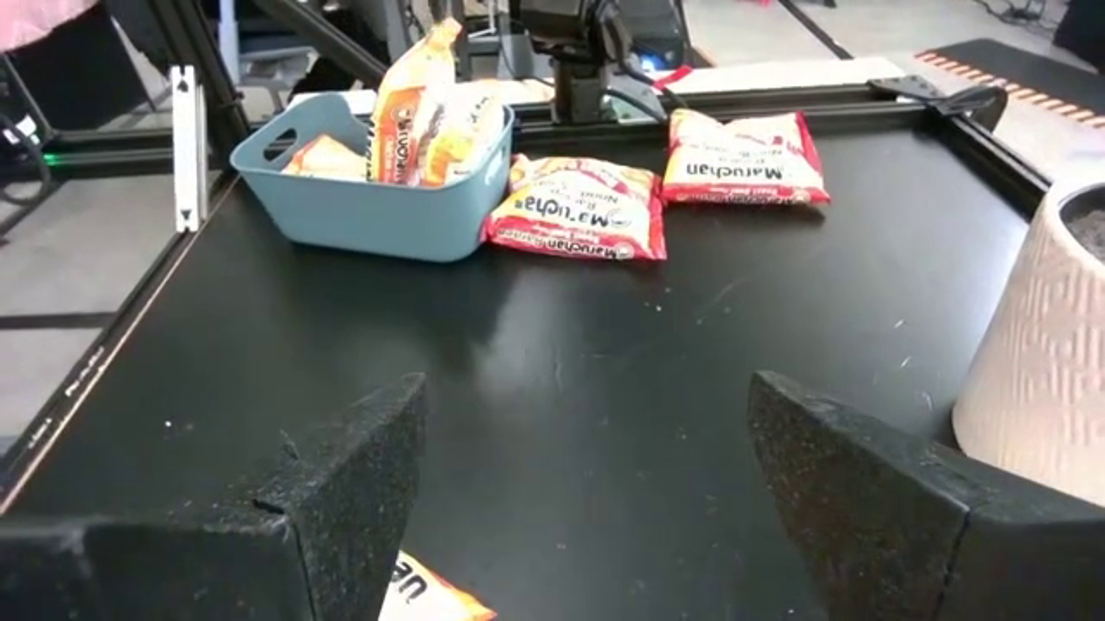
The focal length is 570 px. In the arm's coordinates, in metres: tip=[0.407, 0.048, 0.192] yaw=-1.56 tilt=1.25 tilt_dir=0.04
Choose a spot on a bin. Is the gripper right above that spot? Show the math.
Bin: at (380, 216)
Going straight down, the gripper lands: below the image
Offset right in the image: about -0.142 m
Offset up in the image: about 0.286 m
Image right, in the arm's axes = (cos(yaw), sin(yaw)) = (cos(-1.56), sin(-1.56)) = (0.011, -1.000)
Image up, in the arm's axes = (-sin(yaw), cos(yaw)) = (1.000, 0.011)
Move = offset right * image right + offset up * image up = -0.142 * (0.011, -1.000) + 0.286 * (1.000, 0.011) = (0.284, 0.145) m
Goal = tip + move = (0.407, 0.048) + (0.284, 0.145) = (0.691, 0.193) m
Length of the move = sqrt(0.284^2 + 0.145^2) = 0.319 m
Lined up (within 0.02 m)? 0.319 >= 0.02, so no
